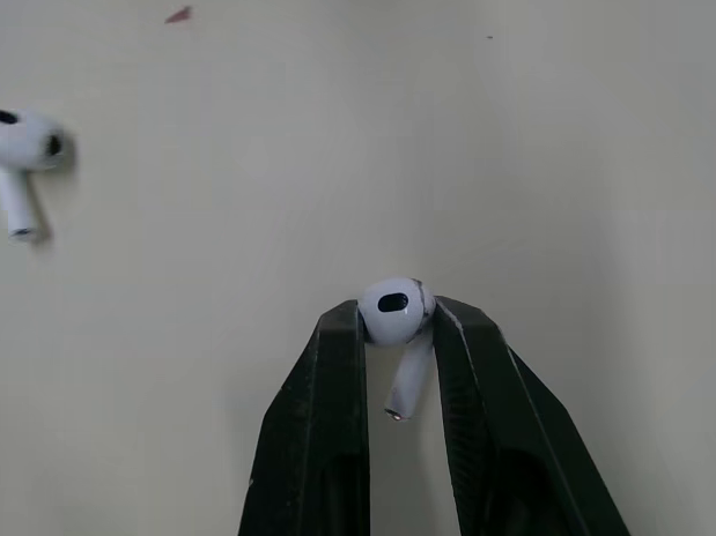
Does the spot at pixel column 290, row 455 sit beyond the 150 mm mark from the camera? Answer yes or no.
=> no
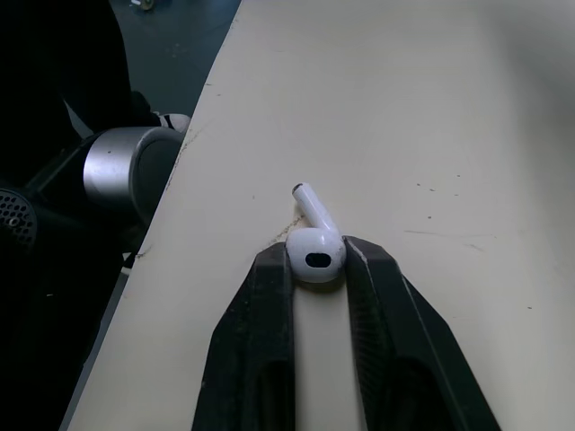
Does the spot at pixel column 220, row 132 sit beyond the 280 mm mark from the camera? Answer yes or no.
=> no
